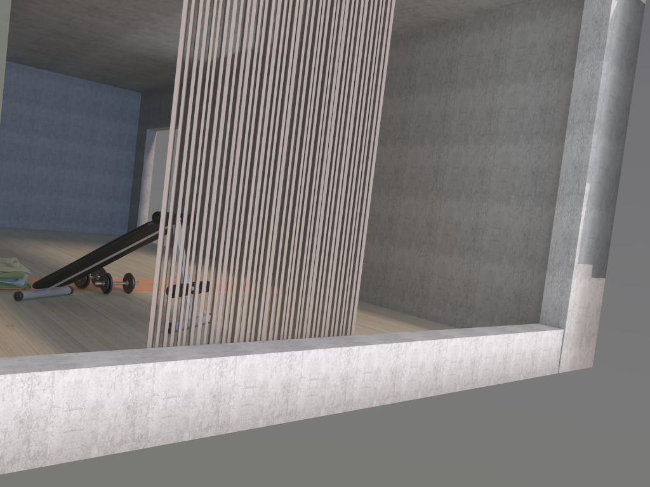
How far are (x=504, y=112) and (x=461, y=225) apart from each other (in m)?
1.02

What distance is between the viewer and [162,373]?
2012 millimetres

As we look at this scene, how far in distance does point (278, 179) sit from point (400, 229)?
3.21 m

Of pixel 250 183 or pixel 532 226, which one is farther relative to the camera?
pixel 532 226

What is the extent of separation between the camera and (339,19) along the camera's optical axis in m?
2.61

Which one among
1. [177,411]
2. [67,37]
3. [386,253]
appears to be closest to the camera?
[177,411]

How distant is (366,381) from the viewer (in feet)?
8.83

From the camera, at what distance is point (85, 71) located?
9.43 meters

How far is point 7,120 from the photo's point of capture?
373 inches

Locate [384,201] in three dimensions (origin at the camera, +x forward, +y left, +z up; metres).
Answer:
(5.73, -0.61, 0.42)

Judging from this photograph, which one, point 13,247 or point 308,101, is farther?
point 13,247

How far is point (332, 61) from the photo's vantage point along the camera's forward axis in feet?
8.53

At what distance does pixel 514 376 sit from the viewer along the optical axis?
355 cm

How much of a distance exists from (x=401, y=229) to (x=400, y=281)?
1.70 feet

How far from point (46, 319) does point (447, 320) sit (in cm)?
323

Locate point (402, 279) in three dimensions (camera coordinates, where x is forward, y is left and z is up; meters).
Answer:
(5.49, -0.75, -0.35)

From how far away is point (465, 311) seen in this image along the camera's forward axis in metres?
4.91

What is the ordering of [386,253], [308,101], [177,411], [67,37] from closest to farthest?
1. [177,411]
2. [308,101]
3. [386,253]
4. [67,37]

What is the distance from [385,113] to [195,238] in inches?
155

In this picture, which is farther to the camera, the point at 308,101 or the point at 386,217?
the point at 386,217

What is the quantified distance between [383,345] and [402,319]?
2.40m

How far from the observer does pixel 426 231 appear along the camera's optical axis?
529cm

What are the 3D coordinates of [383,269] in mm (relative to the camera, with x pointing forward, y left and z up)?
(5691, -587, -260)
